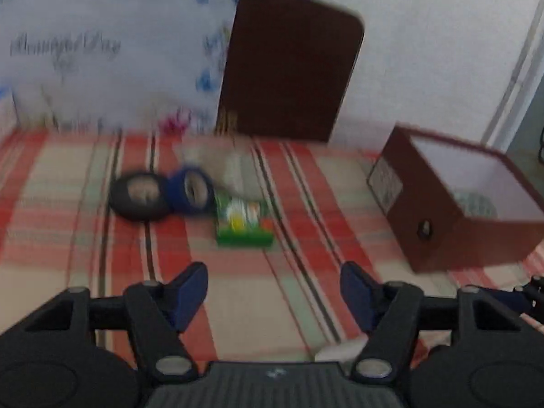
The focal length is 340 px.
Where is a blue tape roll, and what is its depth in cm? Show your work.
Location: (189, 189)
Endpoints: (185, 166), (192, 214)
Span in pixels = √((192 − 185)² + (214 − 166)²) = 49 px
True span ≈ 5.3 cm
Distance from the camera = focal length × true span / span in pixels = 340 × 5.3 / 49 = 36.8 cm
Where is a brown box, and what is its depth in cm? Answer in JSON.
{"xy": [457, 203], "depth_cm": 33.3}
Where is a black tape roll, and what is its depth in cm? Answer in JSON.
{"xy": [138, 197], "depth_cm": 34.8}
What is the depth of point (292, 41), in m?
0.48
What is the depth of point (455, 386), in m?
0.05
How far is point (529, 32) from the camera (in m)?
0.60
